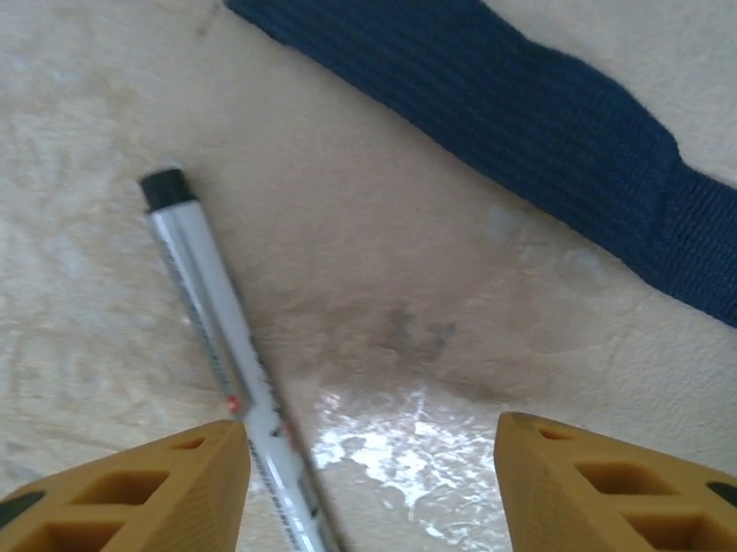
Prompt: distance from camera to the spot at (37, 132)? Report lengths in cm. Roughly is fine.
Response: 10

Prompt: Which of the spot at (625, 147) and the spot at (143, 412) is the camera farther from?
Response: spot at (143, 412)

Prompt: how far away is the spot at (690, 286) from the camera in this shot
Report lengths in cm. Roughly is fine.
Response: 9

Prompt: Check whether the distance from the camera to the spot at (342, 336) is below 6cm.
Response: No

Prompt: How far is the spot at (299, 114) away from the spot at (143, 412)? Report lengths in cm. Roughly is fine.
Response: 8

